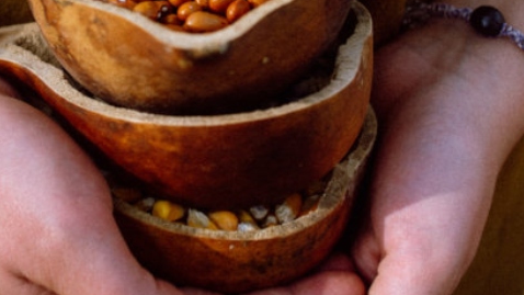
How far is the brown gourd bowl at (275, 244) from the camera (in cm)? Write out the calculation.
Edges: (113, 213), (378, 130)
True size ≈ 9.0 cm
Size in pixels = sqrt((378 - 113)^2 + (213 - 130)^2) = 278 px
Focal length ≈ 1320 px
Depth = focal length * true size / size in pixels = 1320 * 9.0 / 278 = 42.7 cm
